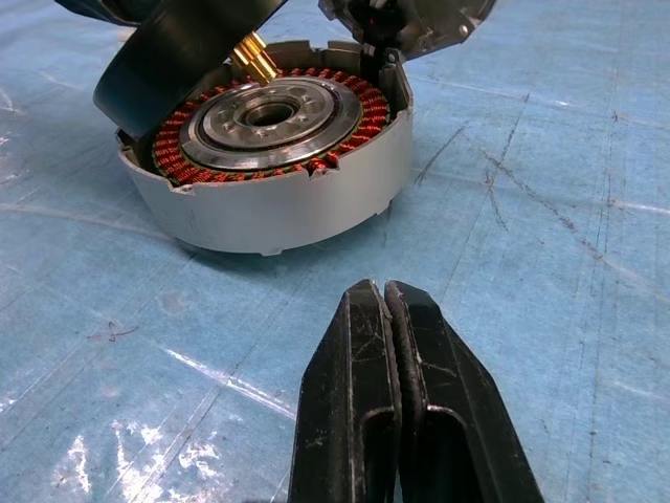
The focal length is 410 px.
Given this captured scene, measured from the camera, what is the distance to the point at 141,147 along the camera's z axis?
136mm

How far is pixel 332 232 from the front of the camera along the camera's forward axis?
0.397 ft

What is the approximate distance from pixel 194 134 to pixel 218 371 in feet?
0.257

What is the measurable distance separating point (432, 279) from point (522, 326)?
1.06 inches

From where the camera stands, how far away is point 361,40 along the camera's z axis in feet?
0.494

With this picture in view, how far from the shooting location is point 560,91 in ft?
0.634

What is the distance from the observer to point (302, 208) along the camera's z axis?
11.4cm

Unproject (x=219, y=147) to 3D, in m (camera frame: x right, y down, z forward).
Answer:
(-0.035, -0.034, 0.131)

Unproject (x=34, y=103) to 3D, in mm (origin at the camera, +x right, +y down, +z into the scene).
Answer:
(-167, -86, 232)

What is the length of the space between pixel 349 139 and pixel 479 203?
0.173ft

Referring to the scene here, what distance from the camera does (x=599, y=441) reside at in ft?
0.288

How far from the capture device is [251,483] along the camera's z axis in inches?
3.46

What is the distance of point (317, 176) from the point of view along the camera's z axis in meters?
0.112

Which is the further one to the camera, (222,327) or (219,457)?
(222,327)

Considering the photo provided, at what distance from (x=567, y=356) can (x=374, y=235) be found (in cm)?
6.5

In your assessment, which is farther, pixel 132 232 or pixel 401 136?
pixel 132 232

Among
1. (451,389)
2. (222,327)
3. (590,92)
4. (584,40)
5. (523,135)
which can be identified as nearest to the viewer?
(451,389)

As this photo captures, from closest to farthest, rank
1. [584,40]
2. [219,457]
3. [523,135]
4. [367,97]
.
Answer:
[219,457]
[367,97]
[523,135]
[584,40]

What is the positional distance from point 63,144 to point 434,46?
0.174 m

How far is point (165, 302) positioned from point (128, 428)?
0.123 feet

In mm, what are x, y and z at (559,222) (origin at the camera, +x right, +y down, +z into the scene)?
(75, -10, 134)

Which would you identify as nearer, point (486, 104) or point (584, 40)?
point (486, 104)

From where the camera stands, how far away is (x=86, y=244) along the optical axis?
0.479 ft
